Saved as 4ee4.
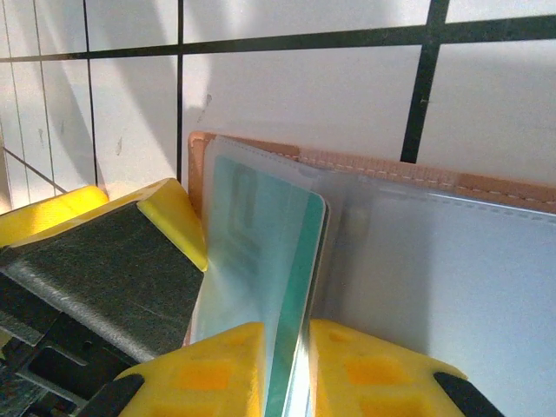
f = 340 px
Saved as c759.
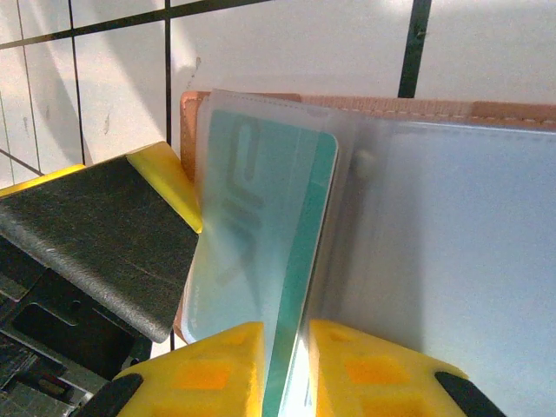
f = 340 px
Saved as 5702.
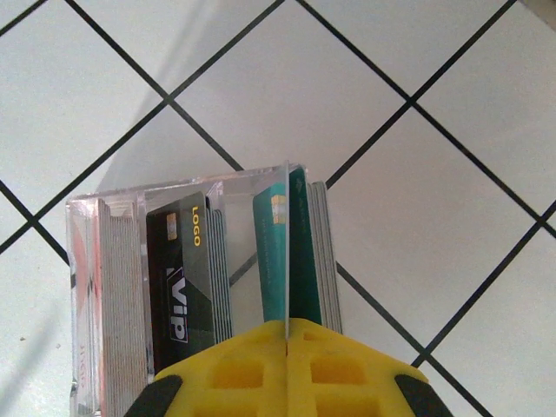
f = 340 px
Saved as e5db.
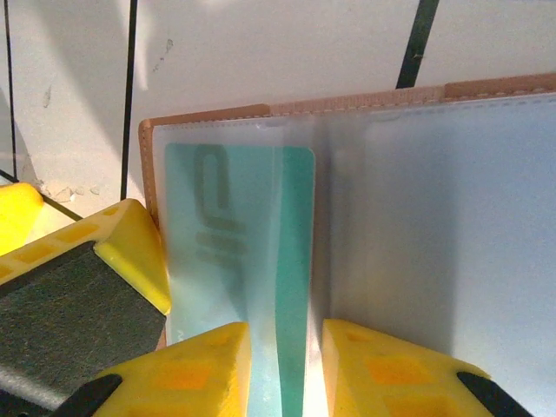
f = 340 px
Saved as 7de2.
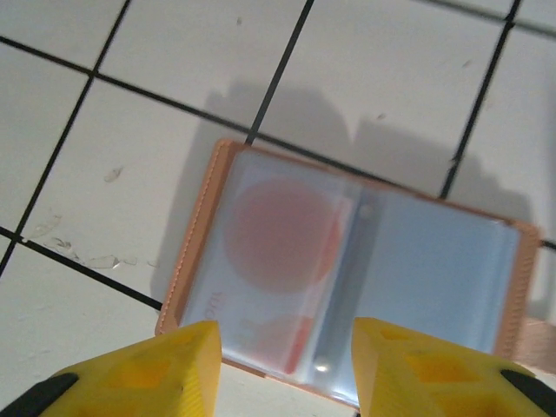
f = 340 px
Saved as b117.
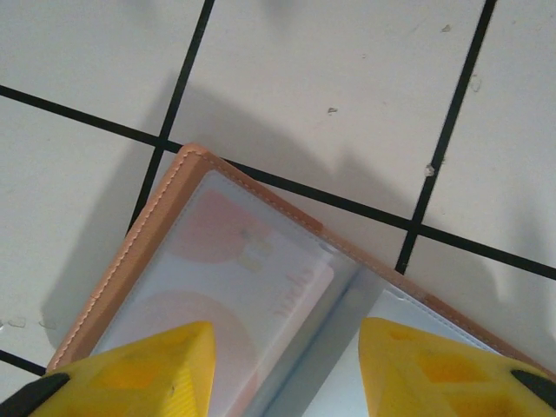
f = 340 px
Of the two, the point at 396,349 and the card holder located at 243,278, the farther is the card holder located at 243,278.
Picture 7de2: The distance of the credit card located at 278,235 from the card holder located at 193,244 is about 0.04 meters.
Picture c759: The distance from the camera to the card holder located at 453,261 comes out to 0.08 meters.
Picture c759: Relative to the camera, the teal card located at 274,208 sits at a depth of 0.10 meters.
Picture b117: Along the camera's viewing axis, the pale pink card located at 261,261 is 0.13 meters out.
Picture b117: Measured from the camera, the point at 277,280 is 0.13 meters away.
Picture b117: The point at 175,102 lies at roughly 0.13 meters from the camera.
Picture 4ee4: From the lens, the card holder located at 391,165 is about 0.08 meters away.
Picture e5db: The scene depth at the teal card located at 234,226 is 0.10 meters.
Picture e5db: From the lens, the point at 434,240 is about 0.08 meters away.
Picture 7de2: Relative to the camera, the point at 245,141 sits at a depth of 0.18 meters.
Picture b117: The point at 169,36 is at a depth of 0.13 meters.
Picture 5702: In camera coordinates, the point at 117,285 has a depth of 0.13 meters.
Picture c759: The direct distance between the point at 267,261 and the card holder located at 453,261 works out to 0.05 meters.
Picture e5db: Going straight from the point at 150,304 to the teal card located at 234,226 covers 0.03 meters.
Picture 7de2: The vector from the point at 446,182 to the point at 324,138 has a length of 0.06 meters.
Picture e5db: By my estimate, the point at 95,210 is 0.16 meters from the camera.
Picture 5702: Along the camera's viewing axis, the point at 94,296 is 0.13 meters out.
